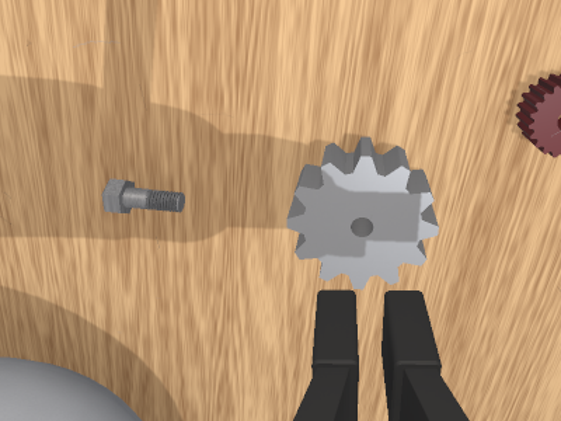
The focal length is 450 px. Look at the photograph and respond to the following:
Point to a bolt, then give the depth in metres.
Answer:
[139, 197], 0.176 metres

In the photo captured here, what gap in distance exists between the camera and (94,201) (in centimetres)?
19.2

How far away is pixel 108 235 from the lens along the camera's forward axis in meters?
0.199

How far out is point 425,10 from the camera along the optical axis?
0.445 feet

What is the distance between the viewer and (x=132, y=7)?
0.152m

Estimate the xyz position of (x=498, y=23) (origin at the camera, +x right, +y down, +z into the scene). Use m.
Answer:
(0.071, -0.061, 0.133)

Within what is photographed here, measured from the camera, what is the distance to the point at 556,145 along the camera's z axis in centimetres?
13.5

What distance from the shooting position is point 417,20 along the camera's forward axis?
0.137 metres

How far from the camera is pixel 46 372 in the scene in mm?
203

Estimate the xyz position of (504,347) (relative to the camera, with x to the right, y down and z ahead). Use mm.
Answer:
(100, 61, 194)

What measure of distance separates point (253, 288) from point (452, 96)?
0.115m

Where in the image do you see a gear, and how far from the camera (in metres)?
(368, 199), 0.149 metres

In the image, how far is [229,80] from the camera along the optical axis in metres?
0.158
